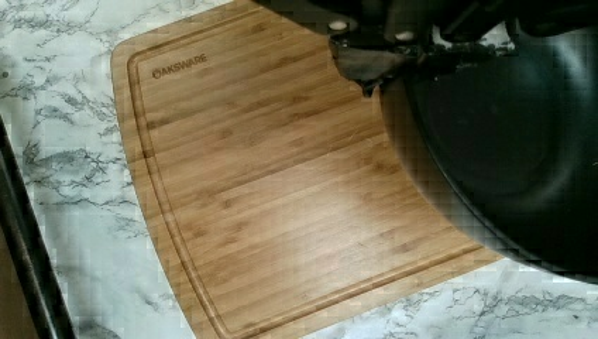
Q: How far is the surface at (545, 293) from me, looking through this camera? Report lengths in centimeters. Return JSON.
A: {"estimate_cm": 38.4}
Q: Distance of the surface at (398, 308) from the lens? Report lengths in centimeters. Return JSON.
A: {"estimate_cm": 38.2}
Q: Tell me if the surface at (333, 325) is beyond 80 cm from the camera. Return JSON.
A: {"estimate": false}
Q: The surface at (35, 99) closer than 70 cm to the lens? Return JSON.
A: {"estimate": true}
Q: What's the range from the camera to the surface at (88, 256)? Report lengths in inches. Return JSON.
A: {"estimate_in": 15.3}
